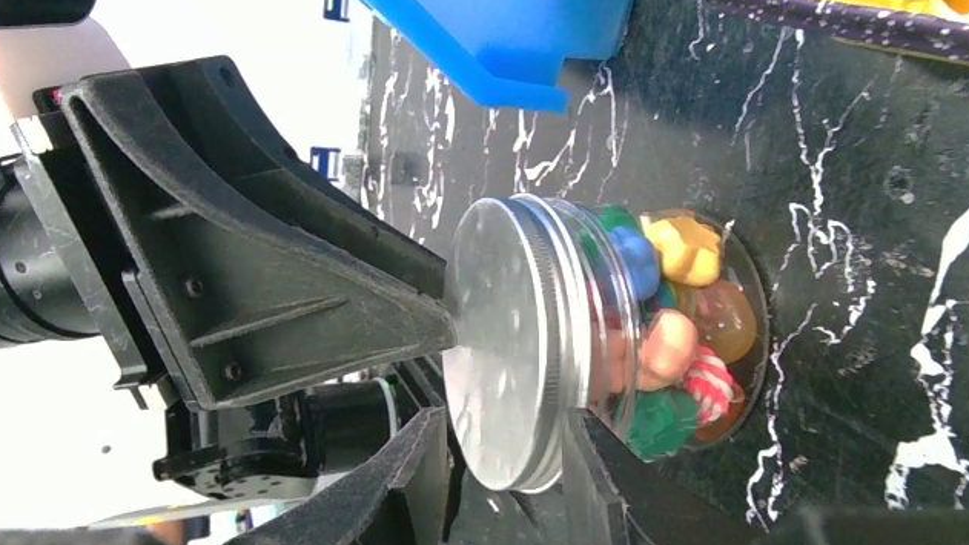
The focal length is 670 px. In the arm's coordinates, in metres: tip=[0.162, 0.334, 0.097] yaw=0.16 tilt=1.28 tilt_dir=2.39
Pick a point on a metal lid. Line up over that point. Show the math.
Metal lid: pixel (504, 289)
Where the gripper would land: (710, 407)
Error right in the picture ~ -0.025 m
Error up in the picture ~ 0.031 m
Picture right, in the arm's axes = (cos(yaw), sin(yaw)) = (cos(0.16), sin(0.16)) = (0.987, 0.159)
Picture up, in the arm's axes = (-sin(yaw), cos(yaw)) = (-0.159, 0.987)
Move = error right * picture right + error up * picture up = -0.025 * (0.987, 0.159) + 0.031 * (-0.159, 0.987) = (-0.030, 0.027) m
Target = tip + move = (0.162, 0.334) + (-0.030, 0.027) = (0.132, 0.361) m
Length of the move = sqrt((-0.030)**2 + 0.027**2) = 0.040 m
Lined up before the move (within 0.02 m)? 0.040 >= 0.02, so no
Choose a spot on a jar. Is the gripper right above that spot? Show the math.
Jar: pixel (604, 300)
Where the gripper would land: (710, 407)
Error right in the picture ~ -0.003 m
Error up in the picture ~ 0.028 m
Picture right, in the arm's axes = (cos(yaw), sin(yaw)) = (cos(0.16), sin(0.16)) = (0.987, 0.159)
Picture up, in the arm's axes = (-sin(yaw), cos(yaw)) = (-0.159, 0.987)
Move = error right * picture right + error up * picture up = -0.003 * (0.987, 0.159) + 0.028 * (-0.159, 0.987) = (-0.007, 0.027) m
Target = tip + move = (0.162, 0.334) + (-0.007, 0.027) = (0.155, 0.361) m
Length of the move = sqrt((-0.007)**2 + 0.027**2) = 0.028 m
Lined up (within 0.02 m)? 0.028 >= 0.02, so no
